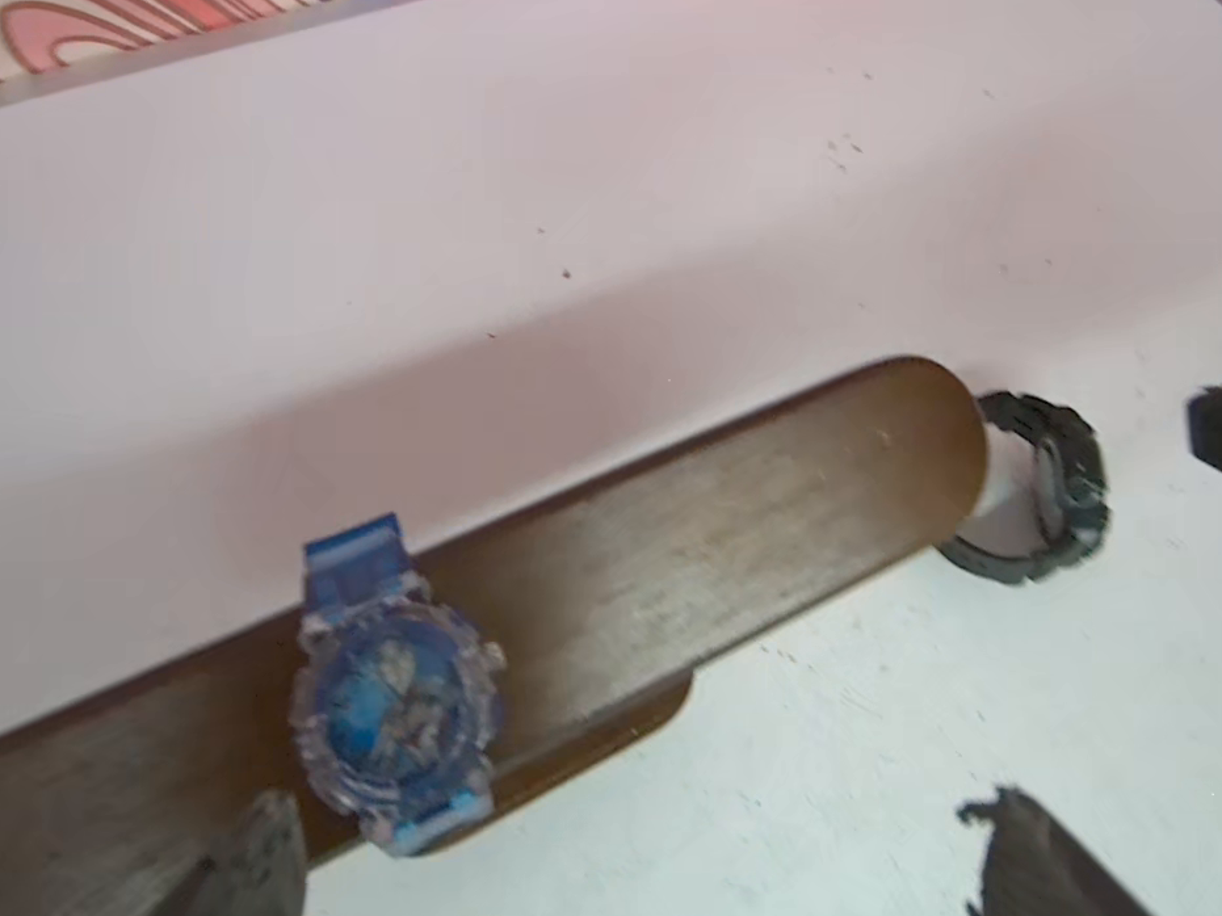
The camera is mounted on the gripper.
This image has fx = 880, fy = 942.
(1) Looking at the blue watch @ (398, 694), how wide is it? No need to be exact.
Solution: 4 cm
